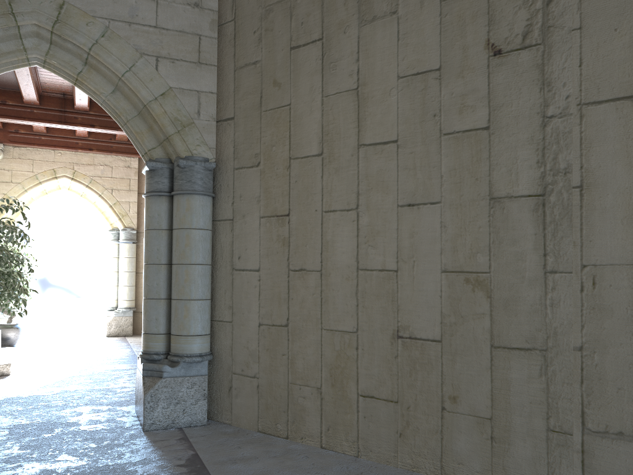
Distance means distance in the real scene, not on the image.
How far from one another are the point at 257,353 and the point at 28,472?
4.53ft

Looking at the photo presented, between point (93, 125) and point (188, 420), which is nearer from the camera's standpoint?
point (188, 420)

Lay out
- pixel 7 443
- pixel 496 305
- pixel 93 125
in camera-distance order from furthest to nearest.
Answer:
1. pixel 93 125
2. pixel 7 443
3. pixel 496 305

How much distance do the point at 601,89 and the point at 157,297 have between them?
279 cm

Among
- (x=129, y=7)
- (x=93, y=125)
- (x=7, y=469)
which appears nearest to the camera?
(x=7, y=469)

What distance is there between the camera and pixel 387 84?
2929mm

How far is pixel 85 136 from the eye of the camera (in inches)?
337

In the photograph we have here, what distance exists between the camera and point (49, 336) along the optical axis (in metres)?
8.75

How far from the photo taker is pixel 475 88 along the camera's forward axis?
2.62 metres

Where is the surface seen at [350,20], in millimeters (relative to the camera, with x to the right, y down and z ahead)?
(191, -1373, 3097)

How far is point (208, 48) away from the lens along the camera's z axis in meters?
3.67

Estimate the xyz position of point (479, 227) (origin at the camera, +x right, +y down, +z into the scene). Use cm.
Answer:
(77, -17, 259)

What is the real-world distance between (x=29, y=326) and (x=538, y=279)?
10.3 metres

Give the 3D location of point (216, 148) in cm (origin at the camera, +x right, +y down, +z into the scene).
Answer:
(-69, -79, 377)

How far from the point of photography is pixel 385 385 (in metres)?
2.88

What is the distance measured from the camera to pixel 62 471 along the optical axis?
2.72 meters

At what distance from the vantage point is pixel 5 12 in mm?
3215

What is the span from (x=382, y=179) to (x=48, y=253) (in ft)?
29.5

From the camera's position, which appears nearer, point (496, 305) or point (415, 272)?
point (496, 305)

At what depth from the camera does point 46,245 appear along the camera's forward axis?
10.2 m

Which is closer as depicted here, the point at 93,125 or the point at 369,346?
the point at 369,346

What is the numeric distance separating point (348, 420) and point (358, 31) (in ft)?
7.08

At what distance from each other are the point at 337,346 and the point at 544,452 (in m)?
1.18
